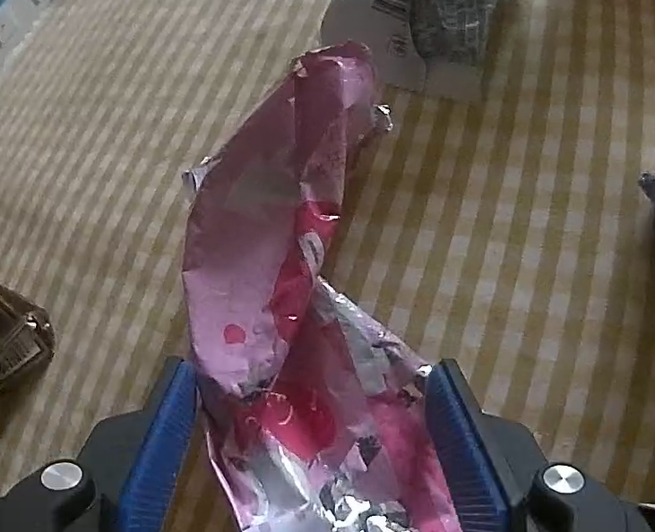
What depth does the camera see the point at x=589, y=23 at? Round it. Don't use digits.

sixteen centimetres

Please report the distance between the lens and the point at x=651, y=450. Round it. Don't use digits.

eleven centimetres

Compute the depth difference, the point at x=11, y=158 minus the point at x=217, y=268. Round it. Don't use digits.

ten centimetres

